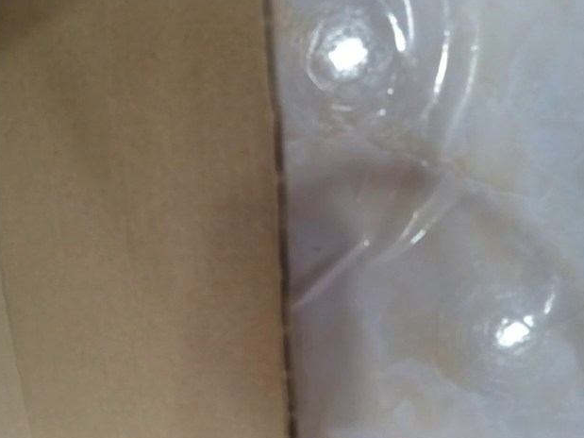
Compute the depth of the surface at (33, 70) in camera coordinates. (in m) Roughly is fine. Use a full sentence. The surface at (33, 70) lies at roughly 0.12 m from the camera.
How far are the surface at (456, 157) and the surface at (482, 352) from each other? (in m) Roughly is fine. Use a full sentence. In the real scene, the surface at (456, 157) and the surface at (482, 352) are separated by 0.06 m, point to point.
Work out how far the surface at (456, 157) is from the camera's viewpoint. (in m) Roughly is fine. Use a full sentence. In camera coordinates, the surface at (456, 157) has a depth of 0.12 m.
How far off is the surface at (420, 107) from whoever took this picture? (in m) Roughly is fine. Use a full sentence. The image puts the surface at (420, 107) at a depth of 0.12 m.
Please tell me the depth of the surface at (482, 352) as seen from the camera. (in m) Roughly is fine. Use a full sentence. The estimated depth of the surface at (482, 352) from the camera is 0.13 m.
